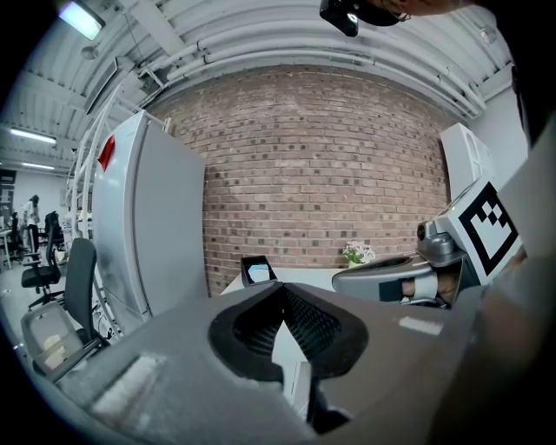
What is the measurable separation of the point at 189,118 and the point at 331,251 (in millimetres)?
1620

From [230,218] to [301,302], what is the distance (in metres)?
0.869

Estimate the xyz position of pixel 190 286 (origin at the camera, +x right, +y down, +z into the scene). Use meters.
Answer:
(-0.550, 0.412, 0.667)

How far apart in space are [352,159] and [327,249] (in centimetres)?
63.2

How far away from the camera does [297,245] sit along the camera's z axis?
2.745 ft

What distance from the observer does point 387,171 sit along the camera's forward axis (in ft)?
2.477

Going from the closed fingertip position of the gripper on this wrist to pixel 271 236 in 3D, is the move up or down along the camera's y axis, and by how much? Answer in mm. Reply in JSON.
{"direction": "down", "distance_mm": 59}

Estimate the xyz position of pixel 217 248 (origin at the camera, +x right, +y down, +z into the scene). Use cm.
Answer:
(-45.2, 20.7, 89.0)

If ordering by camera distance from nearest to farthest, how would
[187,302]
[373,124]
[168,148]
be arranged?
1. [168,148]
2. [187,302]
3. [373,124]

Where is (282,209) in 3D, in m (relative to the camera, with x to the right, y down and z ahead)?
(0.018, -0.069, 0.836)

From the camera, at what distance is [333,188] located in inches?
31.52

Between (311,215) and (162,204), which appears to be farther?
(311,215)

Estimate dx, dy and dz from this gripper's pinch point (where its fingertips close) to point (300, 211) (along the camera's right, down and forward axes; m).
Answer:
(0.120, -0.105, 0.716)

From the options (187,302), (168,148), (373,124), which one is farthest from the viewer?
(373,124)

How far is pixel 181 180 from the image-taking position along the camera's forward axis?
0.599m

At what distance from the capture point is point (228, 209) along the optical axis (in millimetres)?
870

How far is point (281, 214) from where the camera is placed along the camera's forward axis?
2.750 ft

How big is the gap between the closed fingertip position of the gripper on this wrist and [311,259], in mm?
777

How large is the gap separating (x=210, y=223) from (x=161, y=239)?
1.349 ft

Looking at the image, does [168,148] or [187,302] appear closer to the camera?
[168,148]

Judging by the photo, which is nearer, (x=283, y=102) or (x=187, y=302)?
(x=187, y=302)

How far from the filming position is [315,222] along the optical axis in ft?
2.690

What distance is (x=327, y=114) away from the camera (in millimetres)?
777

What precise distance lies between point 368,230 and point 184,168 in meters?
1.203

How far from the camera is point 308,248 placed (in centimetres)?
83.1

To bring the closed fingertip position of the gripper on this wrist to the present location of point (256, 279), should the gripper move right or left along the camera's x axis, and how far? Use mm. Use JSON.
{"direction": "left", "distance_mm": 104}

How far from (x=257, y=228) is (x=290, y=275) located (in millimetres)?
367
